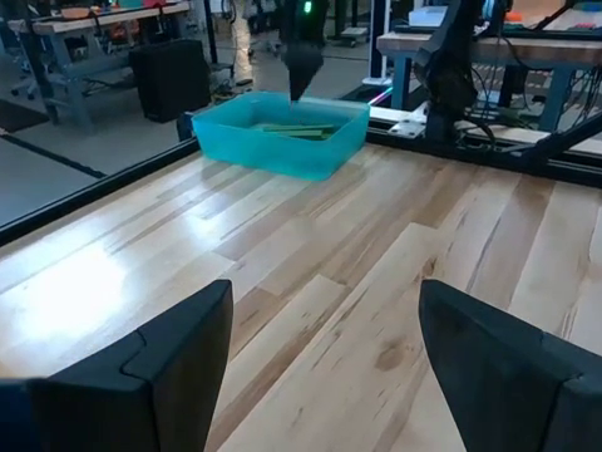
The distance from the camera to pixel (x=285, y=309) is thirty-nine centimetres.
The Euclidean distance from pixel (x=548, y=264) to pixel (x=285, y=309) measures twenty-eight centimetres.
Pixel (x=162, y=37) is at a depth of three hundred seventy-three centimetres.
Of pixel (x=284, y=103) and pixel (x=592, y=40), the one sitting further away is pixel (x=592, y=40).
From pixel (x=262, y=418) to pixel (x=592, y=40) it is one hundred sixty-six centimetres.
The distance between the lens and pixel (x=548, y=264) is forty-two centimetres.
